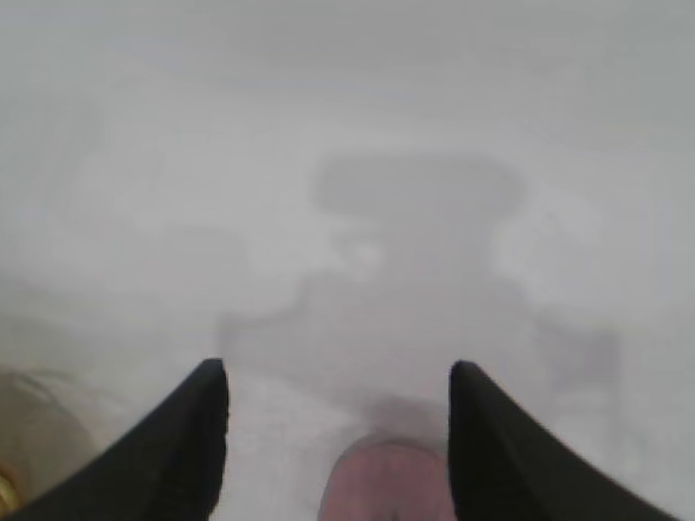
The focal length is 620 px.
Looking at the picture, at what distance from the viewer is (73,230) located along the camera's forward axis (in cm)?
30.9

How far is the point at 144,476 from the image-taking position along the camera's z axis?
0.263 feet

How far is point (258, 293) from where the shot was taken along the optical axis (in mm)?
297

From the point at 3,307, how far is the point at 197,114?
13.9cm

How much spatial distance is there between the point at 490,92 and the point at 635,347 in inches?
5.11

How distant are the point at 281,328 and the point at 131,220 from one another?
3.61 inches

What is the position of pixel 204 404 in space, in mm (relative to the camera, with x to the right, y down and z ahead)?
(-23, 24, 102)

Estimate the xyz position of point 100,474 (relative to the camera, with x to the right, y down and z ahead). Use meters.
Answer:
(-0.032, 0.028, 0.081)

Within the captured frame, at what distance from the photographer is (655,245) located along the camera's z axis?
0.274 metres

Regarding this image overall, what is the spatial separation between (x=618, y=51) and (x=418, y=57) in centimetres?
8.7

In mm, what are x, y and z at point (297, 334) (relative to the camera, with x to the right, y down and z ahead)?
(-24, 35, 295)

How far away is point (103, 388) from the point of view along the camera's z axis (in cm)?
30.7

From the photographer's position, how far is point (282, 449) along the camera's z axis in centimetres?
29.6

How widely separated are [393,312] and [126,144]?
155 mm

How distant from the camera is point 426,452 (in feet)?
0.922

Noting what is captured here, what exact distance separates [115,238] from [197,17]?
0.116m

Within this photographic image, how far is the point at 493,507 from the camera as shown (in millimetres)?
95

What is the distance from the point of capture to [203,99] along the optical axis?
11.84 inches
